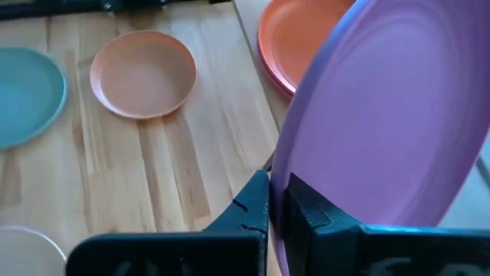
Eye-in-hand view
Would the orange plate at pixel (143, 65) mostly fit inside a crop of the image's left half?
Yes
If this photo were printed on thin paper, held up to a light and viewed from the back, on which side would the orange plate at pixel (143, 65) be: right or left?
Right
